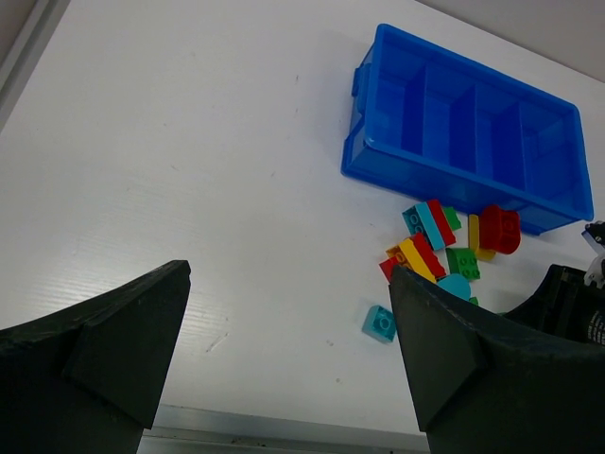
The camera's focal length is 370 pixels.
Input: Tell me the distance between the camera and the surface at (39, 218). (Unit: cm)
Output: From the lens, the surface at (39, 218) is about 36.7 cm away.
Input: Range to the teal square brick at (379, 323)? (Unit: cm)
Output: The teal square brick at (379, 323) lies at roughly 41.8 cm from the camera.
